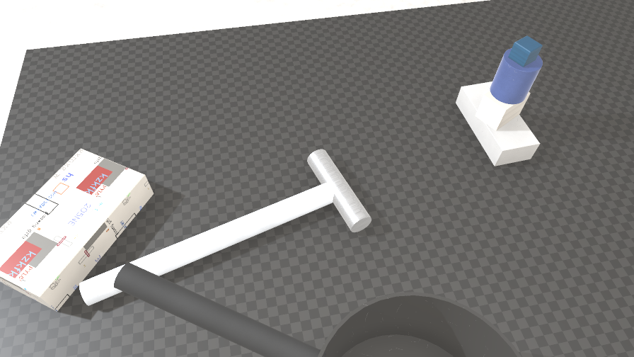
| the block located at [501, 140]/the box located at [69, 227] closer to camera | The box |
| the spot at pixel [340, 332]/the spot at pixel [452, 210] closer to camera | The spot at pixel [340, 332] |
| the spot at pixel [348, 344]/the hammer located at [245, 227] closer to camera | The spot at pixel [348, 344] |
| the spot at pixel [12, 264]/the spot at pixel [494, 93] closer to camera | The spot at pixel [12, 264] |
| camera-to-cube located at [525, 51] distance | 506 mm |
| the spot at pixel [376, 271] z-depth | 494 mm |
